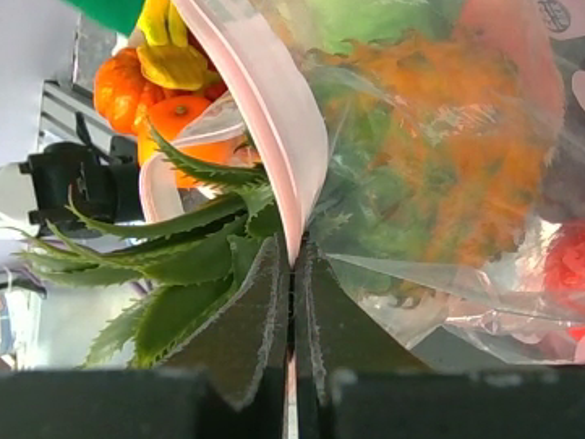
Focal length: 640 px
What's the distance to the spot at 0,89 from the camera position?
33.3 inches

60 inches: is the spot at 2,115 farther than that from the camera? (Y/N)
N

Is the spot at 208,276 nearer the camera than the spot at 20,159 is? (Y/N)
Y

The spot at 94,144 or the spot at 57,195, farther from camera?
the spot at 94,144

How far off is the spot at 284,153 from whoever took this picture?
5.1 inches

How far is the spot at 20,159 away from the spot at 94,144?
7.6 inches

